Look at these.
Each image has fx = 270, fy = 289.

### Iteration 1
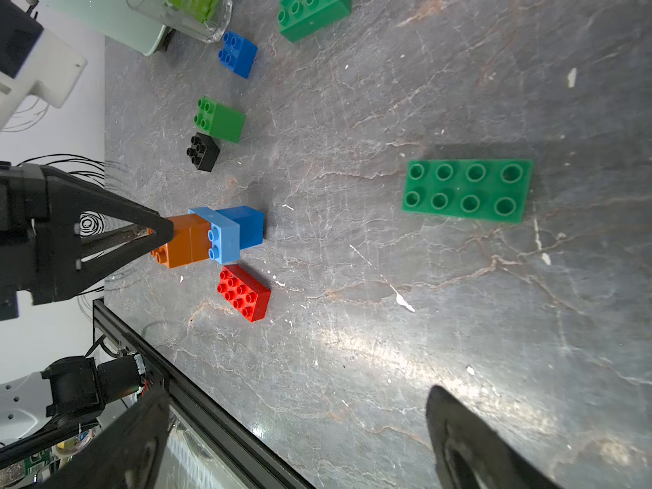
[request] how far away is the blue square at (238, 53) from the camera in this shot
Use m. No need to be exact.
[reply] 0.28 meters, roughly.
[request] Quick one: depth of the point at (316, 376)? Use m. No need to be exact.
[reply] Depth: 0.26 meters.
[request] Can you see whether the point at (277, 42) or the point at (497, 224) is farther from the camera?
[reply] The point at (277, 42) sits farther back.

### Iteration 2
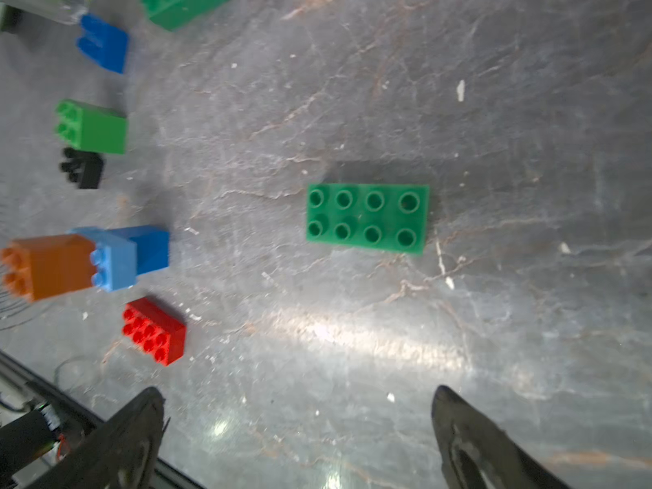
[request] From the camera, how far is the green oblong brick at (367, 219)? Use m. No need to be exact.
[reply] About 0.15 meters from the camera.
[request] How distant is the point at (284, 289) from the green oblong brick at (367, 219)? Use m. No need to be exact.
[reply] They're about 0.08 meters apart.
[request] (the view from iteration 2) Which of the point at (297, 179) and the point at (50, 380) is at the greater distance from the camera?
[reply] It would be the point at (50, 380).
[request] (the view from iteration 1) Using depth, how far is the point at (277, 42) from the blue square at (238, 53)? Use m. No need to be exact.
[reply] Just about 0.04 meters.

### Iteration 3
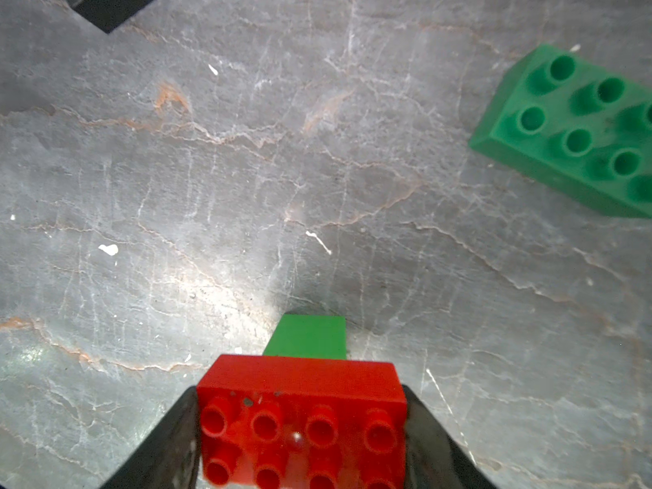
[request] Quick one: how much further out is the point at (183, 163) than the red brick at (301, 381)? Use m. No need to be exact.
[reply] By about 0.05 meters.
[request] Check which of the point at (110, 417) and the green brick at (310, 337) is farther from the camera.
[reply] The farther one is the point at (110, 417).
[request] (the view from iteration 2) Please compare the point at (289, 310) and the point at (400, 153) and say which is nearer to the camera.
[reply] That's the point at (400, 153).

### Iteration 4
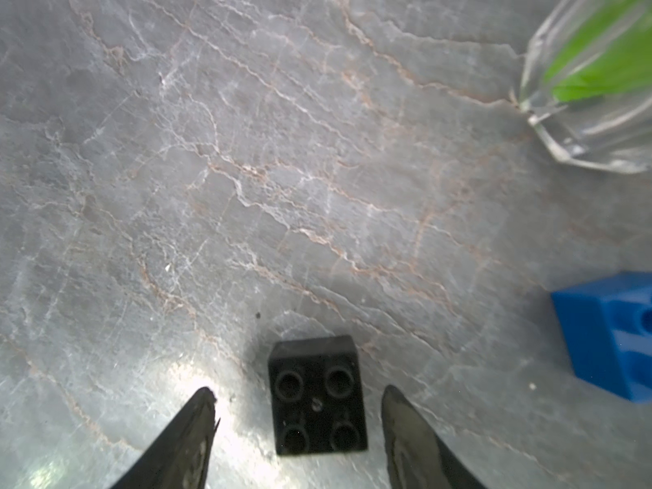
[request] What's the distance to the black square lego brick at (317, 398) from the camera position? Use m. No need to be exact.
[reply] It's 0.09 meters away.
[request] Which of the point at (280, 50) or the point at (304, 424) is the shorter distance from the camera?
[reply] The point at (304, 424), by the look of it.
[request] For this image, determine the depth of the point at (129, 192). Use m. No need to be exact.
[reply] Maybe 0.11 meters.
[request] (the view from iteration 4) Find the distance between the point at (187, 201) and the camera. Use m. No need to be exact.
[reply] I'd say 0.12 meters.
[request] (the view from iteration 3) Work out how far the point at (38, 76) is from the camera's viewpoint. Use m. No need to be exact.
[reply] It's 0.13 meters away.
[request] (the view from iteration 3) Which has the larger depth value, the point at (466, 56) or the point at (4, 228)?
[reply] The point at (4, 228) is the farther one.
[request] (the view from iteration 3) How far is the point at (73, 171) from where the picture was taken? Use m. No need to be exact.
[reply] Roughly 0.14 meters.
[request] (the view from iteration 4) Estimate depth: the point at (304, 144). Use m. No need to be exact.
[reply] It's roughly 0.12 meters from the lens.
